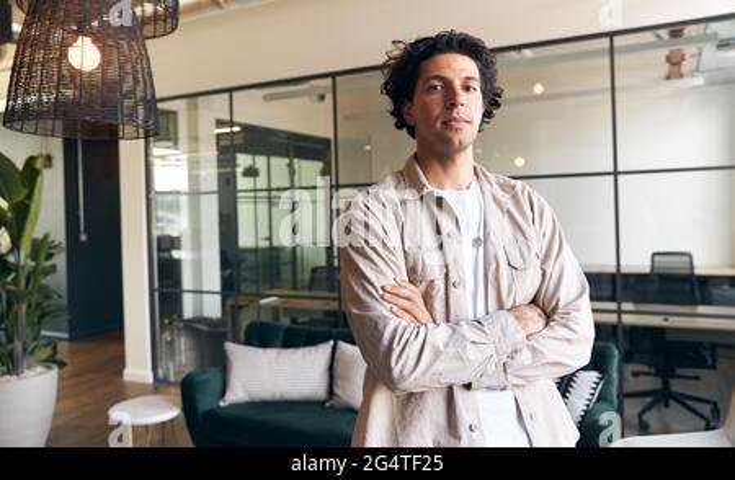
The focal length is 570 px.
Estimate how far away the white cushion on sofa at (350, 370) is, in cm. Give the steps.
Edges: (351, 344), (345, 408)
Physical size ≈ 32.0 cm
Size in pixels = √((351 - 345)² + (408 - 344)²) = 64 px
Depth = focal length × physical size / size in pixels = 570 × 32.0 / 64 = 285.0 cm
